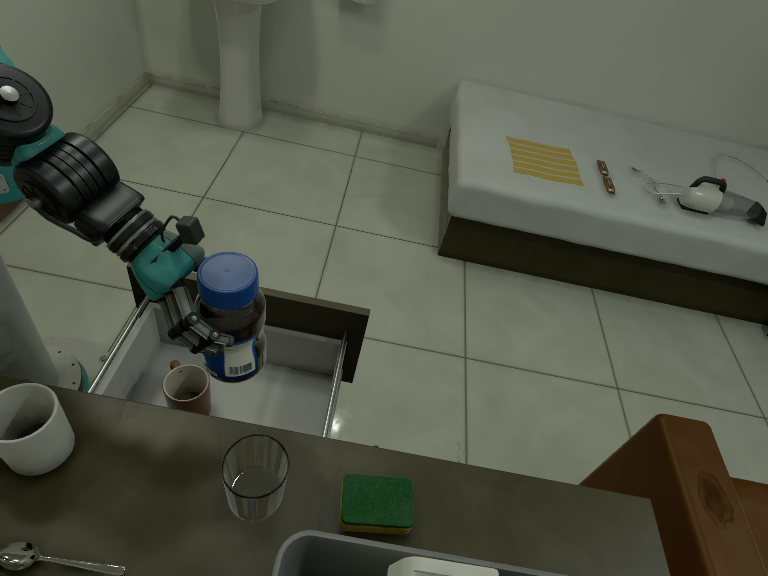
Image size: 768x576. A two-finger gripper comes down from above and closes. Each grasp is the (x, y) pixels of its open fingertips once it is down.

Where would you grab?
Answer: [[220, 497], [290, 491]]

